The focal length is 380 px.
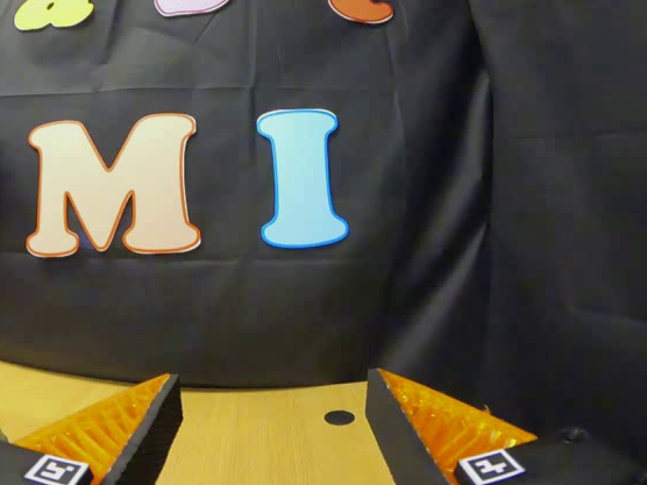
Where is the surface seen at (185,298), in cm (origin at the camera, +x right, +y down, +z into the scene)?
(-28.6, 13.8, 73.6)

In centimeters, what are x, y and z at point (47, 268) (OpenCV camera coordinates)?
(-58.8, 7.7, 63.9)

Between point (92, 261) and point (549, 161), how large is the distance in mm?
1030

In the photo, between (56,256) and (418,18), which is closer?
(56,256)

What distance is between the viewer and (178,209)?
28.37 inches

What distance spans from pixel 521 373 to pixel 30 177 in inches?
50.01

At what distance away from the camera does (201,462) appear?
502 millimetres

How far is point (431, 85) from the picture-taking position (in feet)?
2.645

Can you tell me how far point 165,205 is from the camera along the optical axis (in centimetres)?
71.1

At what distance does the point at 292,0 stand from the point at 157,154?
55.6 centimetres

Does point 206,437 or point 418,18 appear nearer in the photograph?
point 206,437

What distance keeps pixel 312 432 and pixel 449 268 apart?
21.10 inches

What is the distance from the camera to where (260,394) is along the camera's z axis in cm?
75.9

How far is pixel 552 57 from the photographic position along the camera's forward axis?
2.112 ft

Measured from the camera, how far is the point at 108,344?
69.7 centimetres

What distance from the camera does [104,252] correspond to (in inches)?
26.69

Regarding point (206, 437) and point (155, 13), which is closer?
point (206, 437)

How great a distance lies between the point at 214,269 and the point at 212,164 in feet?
0.820

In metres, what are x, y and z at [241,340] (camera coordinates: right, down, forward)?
(-0.173, 0.244, 0.772)

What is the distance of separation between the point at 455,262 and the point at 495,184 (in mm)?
244

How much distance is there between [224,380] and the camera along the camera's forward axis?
0.773 m
